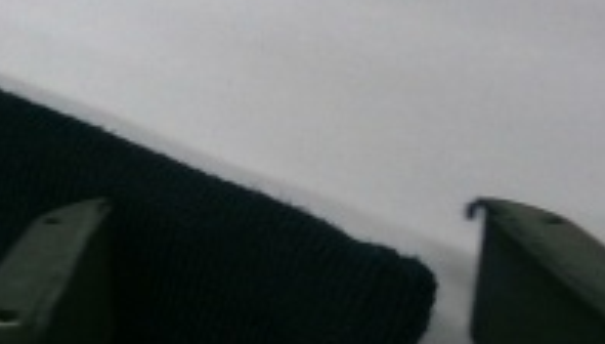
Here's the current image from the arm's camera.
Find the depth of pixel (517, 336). Roughly 0.086 m.
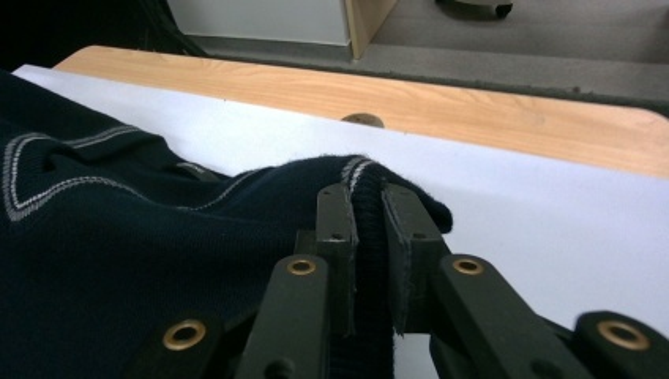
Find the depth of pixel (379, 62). Roughly 1.469 m.
